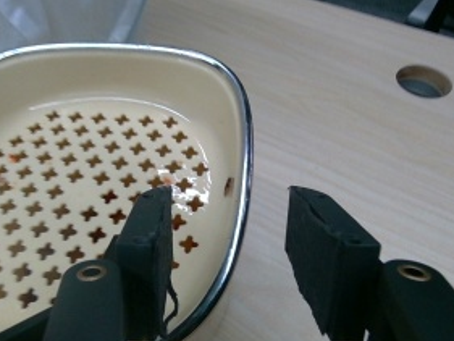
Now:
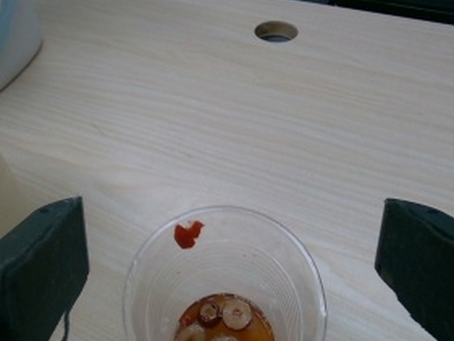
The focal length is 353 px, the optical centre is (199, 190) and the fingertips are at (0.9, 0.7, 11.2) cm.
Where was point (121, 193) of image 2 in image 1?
[253, 296]
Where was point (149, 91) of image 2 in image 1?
[275, 150]
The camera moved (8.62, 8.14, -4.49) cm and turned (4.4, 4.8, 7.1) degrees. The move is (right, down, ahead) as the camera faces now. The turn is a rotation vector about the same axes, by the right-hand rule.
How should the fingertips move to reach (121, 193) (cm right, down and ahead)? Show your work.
Match in image 1: (253, 296)
Lens distortion: small
Corrected for the turn = (253, 296) rotated by (-4.4, -4.8, -7.1) degrees = (239, 319)
Disparity in y = 319 - 193 = 126 px
Pixels from centre = 319 - 190 = 129 px
Depth = (focal length * move down - pixels from centre * move ahead) / disparity = (353 * 8.14 - 129 * (-4.49)) / 126 = (2873.42 - (-579.21)) / 126 = 3452.63 / 126 = 27.4 cm
Right of the camera = (x - centre x) * depth / focal length = (121 - 199) * 27.4 / 353 = -6.1 cm
Down from the camera = (y - centre y) * depth / focal length = (193 - 190) * 27.4 / 353 = 0.2 cm
Offset = (right, down, depth) - fingertips = (-6.1, 0.2, 27.4) - (0.9, 0.7, 11.2) = (-7.0, -0.5, 16.2) cm
Between the fingers? no
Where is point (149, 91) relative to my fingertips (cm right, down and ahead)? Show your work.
Match in image 1: (275, 150)
Lens distortion: small
Corrected for the turn = (275, 150) rotated by (-4.4, -4.8, -7.1) degrees = (240, 171)
Disparity in x = 240 - 149 = 91 px
Pixels from centre = 240 - 199 = 41 px
Depth = (focal length * move right - pixels from centre * move ahead) / disparity = (353 * 8.62 - 41 * (-4.49)) / 91 = (3042.86 - (-184.09)) / 91 = 3226.95 / 91 = 35.5 cm
Right of the camera = (x - centre x) * depth / focal length = (149 - 199) * 35.5 / 353 = -5.0 cm
Down from the camera = (y - centre y) * depth / focal length = (91 - 190) * 35.5 / 353 = -10.0 cm
Offset = (right, down, depth) - fingertips = (-5.0, -10.0, 35.5) - (0.9, 0.7, 11.2) = (-5.9, -10.7, 24.3) cm
Between the fingers? no
